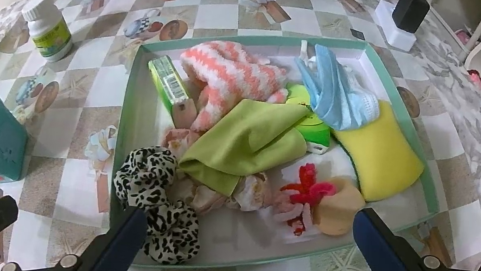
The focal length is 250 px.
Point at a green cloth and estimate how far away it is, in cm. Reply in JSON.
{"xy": [243, 145], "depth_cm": 18.5}
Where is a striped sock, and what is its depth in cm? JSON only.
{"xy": [235, 76], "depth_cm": 20.2}
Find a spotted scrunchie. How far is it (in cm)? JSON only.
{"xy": [154, 194], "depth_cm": 16.1}
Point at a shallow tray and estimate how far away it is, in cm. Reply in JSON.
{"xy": [381, 68], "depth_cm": 27.0}
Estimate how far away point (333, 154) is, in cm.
23.3
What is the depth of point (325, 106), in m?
0.19
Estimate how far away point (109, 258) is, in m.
0.07
